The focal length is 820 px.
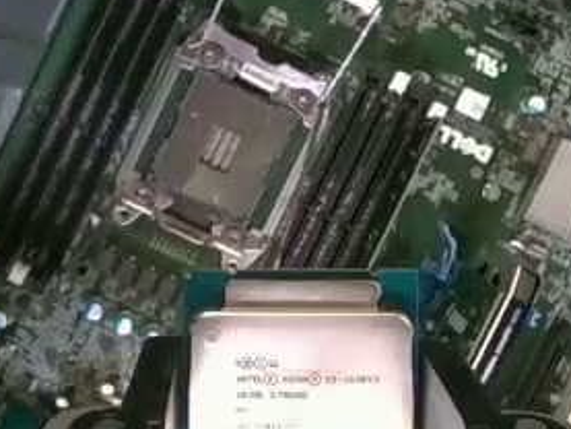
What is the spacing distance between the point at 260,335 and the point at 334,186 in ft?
0.730

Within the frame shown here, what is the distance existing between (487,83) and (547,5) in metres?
0.045

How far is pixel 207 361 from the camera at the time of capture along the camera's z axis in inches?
6.15

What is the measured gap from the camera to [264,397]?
15.7 cm

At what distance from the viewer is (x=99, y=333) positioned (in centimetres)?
38.1

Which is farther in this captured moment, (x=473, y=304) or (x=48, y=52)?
(x=48, y=52)

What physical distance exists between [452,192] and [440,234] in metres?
0.020

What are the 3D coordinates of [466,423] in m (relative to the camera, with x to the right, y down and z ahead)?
(0.026, 0.030, 0.123)

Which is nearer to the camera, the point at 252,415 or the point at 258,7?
the point at 252,415

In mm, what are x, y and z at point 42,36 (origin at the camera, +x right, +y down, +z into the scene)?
(-106, -78, 345)

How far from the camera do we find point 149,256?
37.7 centimetres

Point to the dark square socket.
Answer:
(221,143)

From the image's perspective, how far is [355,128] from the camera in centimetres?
37.0

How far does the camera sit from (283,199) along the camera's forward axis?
1.229ft

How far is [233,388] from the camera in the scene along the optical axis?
0.157m

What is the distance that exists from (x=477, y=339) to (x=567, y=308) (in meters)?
0.095

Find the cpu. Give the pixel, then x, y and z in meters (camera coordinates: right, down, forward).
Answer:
(299, 421), at (0.002, 0.038, 0.157)

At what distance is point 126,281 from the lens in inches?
14.58

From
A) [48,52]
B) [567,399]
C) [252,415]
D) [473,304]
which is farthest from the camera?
[567,399]
